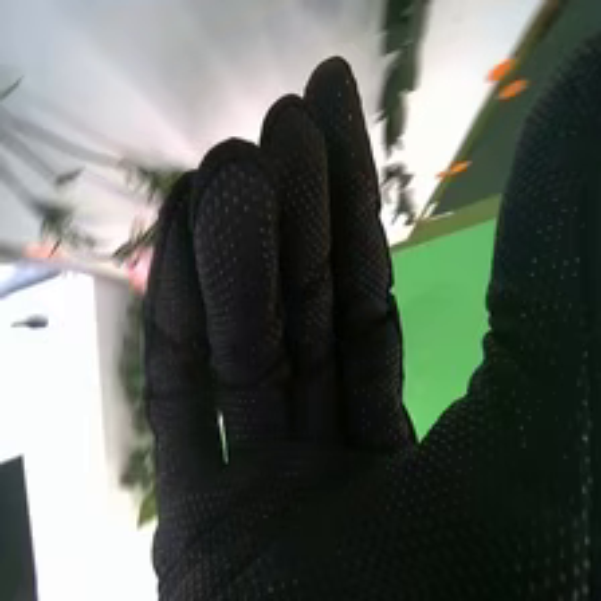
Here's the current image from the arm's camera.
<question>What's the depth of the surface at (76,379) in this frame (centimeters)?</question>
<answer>Estimated at 256.1 cm.</answer>
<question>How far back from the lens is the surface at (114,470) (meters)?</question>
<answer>The surface at (114,470) sits about 2.681 m away.</answer>
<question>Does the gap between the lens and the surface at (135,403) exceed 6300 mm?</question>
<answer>nope</answer>
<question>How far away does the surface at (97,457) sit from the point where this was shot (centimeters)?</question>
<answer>260.9 cm from the camera.</answer>
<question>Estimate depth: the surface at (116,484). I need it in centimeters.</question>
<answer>Looks like 268.1 cm.</answer>
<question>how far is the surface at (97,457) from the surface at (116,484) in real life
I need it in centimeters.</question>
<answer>Approximately 20.9 cm.</answer>
